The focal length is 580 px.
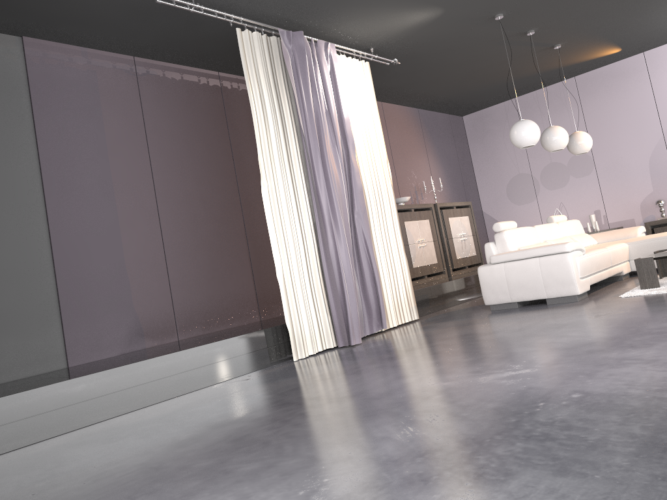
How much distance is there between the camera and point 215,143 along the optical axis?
5994mm

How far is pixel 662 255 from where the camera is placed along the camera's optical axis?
16.6 ft

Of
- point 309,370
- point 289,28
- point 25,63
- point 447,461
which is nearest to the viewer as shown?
point 447,461

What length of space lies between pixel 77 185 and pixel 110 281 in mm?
843

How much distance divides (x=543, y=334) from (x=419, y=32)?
367 centimetres

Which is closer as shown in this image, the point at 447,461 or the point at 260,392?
the point at 447,461

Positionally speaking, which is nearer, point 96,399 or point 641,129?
point 96,399

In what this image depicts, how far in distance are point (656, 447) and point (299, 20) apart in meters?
4.67

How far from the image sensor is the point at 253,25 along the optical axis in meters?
5.27

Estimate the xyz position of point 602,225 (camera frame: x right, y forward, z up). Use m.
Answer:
(4.16, 8.93, -0.06)

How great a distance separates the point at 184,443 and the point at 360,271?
9.84 ft

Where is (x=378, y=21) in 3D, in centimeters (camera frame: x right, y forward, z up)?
(45, 570, 197)

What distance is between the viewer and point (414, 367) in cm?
344

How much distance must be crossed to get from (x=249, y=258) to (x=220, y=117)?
59.9 inches

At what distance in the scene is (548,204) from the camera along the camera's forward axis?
31.0 feet

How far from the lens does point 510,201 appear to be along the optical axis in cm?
988

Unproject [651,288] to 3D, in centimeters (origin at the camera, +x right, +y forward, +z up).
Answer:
(275, 499, -58)

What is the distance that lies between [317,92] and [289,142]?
21.4 inches

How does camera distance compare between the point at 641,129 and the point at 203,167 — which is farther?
the point at 641,129

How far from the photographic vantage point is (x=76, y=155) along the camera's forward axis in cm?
485

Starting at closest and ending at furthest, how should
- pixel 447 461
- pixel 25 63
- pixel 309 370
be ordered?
pixel 447 461, pixel 309 370, pixel 25 63

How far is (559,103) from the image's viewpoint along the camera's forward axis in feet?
30.4

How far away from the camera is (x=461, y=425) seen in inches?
83.5
